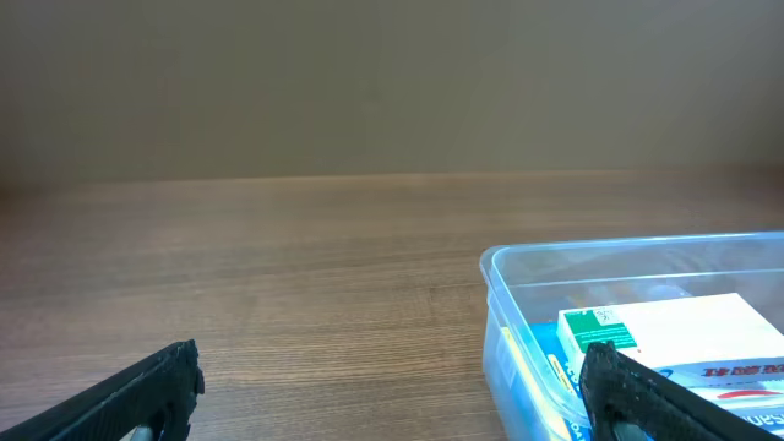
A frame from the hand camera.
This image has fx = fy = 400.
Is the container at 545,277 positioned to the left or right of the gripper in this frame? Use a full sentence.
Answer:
In this image, the container at 545,277 sits on the gripper's right.
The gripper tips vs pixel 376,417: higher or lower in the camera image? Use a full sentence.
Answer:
The gripper tips are higher in the camera image.
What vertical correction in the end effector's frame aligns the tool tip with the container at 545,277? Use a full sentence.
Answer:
For the arm to point straight at the container at 545,277, its up/down shift in the gripper's own frame is 9.3 centimetres down.
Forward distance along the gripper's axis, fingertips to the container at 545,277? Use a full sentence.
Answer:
Ignoring sideways offset, the container at 545,277 is ahead of the fingertips along the tool axis by 17.4 centimetres.
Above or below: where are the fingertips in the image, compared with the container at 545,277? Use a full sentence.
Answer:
In the image, the fingertips are below the container at 545,277.
